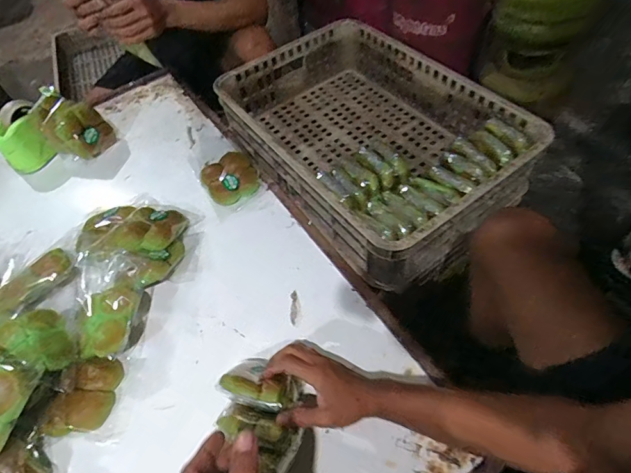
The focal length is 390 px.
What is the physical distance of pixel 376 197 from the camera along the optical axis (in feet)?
2.28

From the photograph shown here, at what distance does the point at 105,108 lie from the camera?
40.36 inches

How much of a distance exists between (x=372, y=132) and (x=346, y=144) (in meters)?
0.07

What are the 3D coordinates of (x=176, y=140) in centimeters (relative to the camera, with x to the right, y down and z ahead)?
(-32.5, -22.5, 92.6)

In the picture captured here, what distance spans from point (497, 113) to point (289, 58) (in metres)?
0.49

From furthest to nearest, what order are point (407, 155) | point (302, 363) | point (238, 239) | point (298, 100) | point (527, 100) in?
point (527, 100) > point (298, 100) > point (407, 155) > point (238, 239) > point (302, 363)

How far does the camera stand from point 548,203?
3.971ft

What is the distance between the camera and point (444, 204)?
0.67 meters

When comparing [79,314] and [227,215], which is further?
[227,215]

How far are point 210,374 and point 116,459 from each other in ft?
0.55

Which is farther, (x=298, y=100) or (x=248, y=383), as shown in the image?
(x=298, y=100)

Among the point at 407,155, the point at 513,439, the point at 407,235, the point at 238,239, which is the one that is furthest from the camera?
the point at 407,155

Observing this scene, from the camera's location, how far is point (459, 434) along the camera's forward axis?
18.11 inches

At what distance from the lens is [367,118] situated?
958 millimetres

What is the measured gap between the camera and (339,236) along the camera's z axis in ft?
2.49

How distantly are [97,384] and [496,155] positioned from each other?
773 mm

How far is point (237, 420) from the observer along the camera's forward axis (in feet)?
1.70

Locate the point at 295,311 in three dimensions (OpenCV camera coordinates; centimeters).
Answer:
(-3.4, 12.8, 67.5)

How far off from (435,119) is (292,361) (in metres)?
0.66

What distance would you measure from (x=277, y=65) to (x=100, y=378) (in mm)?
759

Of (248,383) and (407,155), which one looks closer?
(248,383)

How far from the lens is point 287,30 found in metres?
1.45

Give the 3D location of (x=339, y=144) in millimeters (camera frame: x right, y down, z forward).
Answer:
(56, -216, 925)
